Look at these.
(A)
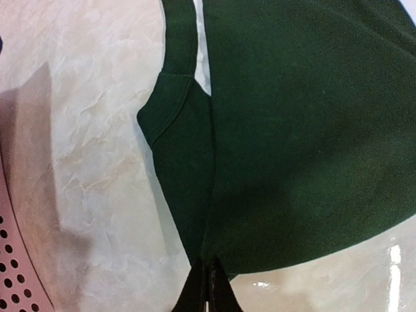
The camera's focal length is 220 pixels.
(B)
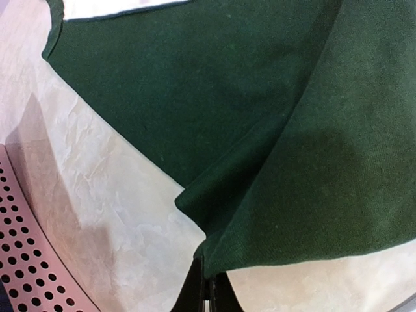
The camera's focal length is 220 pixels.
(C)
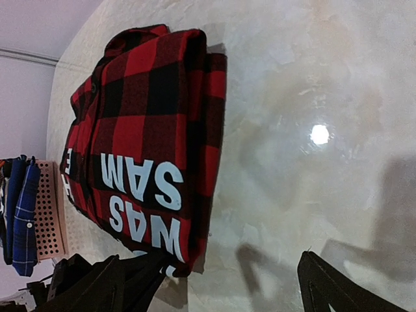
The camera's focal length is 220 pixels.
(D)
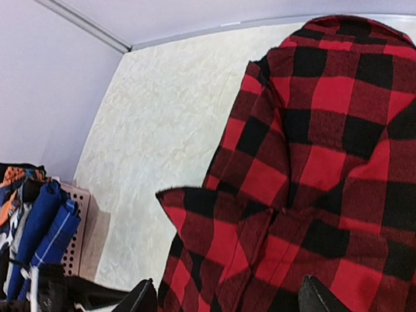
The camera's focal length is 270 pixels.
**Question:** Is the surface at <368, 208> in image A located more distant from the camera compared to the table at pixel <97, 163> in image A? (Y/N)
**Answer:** N

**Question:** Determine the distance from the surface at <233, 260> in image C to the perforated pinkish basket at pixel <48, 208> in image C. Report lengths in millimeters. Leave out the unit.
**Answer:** 555

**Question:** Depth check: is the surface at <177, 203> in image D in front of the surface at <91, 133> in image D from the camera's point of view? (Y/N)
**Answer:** Y

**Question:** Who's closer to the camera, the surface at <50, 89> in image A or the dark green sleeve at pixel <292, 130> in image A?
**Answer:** dark green sleeve at pixel <292, 130> in image A

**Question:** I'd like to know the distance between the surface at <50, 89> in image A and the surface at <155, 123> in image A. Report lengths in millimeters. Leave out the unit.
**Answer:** 124

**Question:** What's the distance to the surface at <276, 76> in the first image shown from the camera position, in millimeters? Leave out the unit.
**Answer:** 133

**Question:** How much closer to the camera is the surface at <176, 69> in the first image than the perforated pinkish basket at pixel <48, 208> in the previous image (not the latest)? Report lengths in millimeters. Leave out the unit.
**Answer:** 329

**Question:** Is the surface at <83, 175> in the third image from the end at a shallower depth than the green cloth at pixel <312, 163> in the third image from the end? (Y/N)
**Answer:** N

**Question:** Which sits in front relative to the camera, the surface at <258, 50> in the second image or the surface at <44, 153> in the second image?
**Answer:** surface at <258, 50> in the second image

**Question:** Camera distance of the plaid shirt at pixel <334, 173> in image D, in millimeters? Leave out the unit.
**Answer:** 223

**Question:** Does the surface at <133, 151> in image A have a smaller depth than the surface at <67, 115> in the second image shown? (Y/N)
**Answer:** Y

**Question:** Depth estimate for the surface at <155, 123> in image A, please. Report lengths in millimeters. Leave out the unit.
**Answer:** 145

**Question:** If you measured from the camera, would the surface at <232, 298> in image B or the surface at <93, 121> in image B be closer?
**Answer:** surface at <232, 298> in image B

